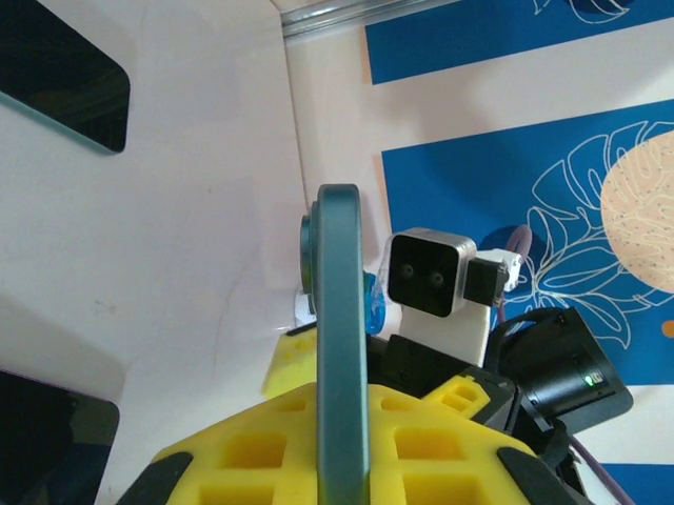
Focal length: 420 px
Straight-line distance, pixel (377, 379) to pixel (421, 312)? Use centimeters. ~4.6 cm
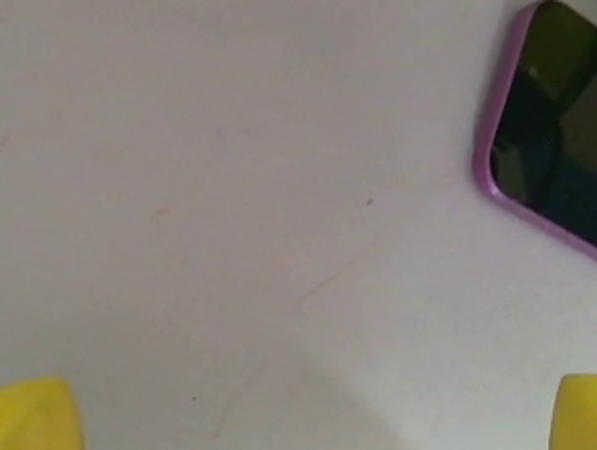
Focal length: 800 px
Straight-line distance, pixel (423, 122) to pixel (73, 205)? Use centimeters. ~10.6 cm
